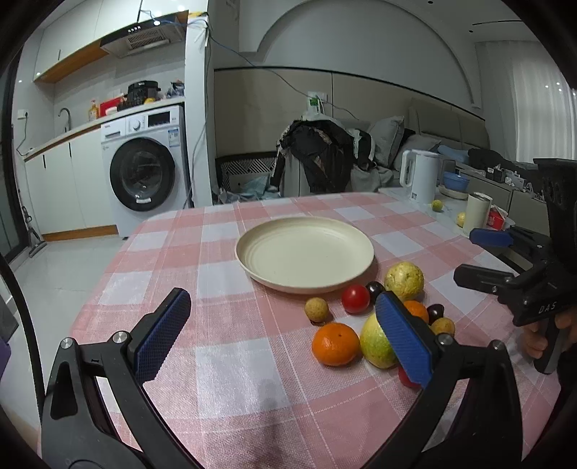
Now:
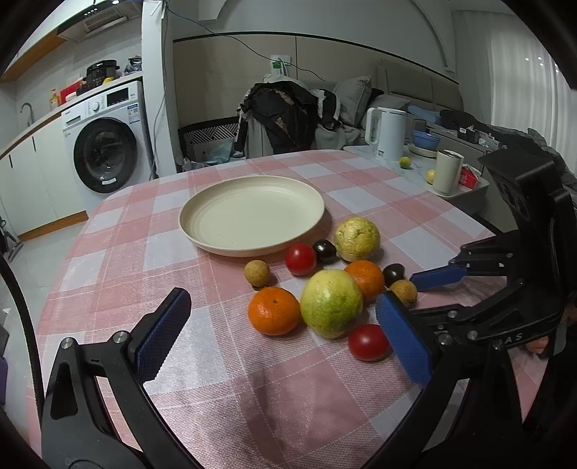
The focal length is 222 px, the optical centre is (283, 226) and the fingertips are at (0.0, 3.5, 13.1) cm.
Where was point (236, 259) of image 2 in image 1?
[293, 296]
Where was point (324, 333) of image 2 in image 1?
[379, 364]
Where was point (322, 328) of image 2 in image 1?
[380, 358]
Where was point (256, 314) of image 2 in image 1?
[322, 346]
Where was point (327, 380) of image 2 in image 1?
[379, 405]
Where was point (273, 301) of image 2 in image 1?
[338, 335]
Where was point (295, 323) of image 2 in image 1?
[354, 354]
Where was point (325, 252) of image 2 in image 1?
[376, 293]
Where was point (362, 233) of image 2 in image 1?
[410, 277]
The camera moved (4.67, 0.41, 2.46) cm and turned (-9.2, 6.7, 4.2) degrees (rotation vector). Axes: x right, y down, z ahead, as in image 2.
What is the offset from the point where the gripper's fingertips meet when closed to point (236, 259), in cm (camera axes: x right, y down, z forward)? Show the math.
Same point in image 1: (293, 296)
Lens distortion: small
Without the rotation = (293, 296) rotated by (9.2, -6.7, -4.2) degrees = (271, 258)
Parallax in x = 271 - 236 = 35 px
Pixels from centre = 271 - 283 = -12 px
Depth = (focal length × move right - pixels from centre × move ahead) / parallax = (222 × 4.67 - (-12) × 2.46) / 35 = (1036.74 - (-29.52)) / 35 = 1066.26 / 35 = 30.5 cm
Right of the camera ≈ -6.7 cm
Down from the camera ≈ 4.6 cm
Offset = (right, down, depth) - fingertips = (-6.7, 4.6, 30.5) - (0.0, 3.5, 13.1) = (-6.7, 1.1, 17.4) cm
Between the fingers? no
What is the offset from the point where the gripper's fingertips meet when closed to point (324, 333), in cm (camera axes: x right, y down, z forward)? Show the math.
Same point in image 1: (379, 364)
Lens distortion: too large to triangulate
Depth by eye ≈ 17.8 cm
Right of the camera ≈ 3.6 cm
Down from the camera ≈ 9.5 cm
Offset = (right, down, depth) - fingertips = (3.6, 9.5, 17.8) - (0.0, 3.5, 13.1) = (3.6, 6.0, 4.7) cm
Between the fingers? no
